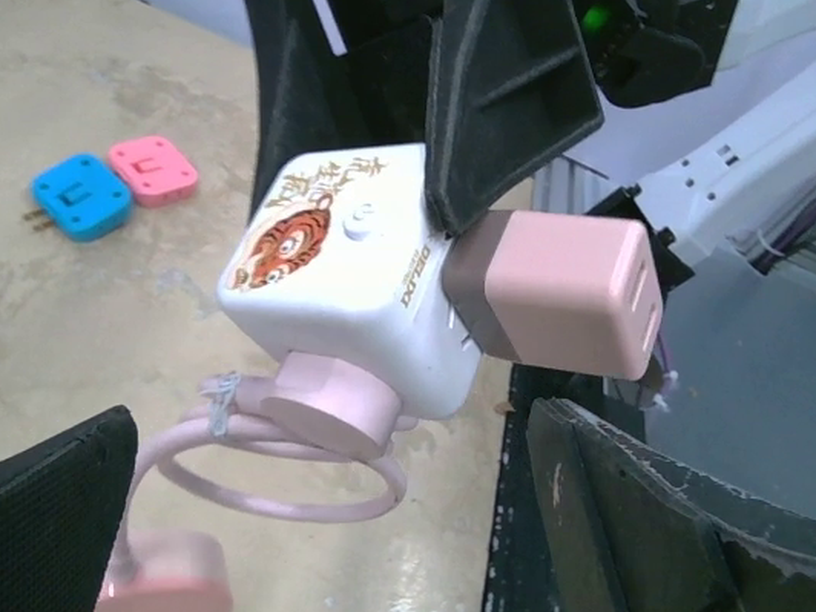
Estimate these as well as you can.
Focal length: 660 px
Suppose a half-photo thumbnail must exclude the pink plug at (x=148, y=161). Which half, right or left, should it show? Right
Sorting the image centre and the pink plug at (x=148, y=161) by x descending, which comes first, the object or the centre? The centre
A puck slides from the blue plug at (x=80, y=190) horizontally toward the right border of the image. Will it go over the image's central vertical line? Yes
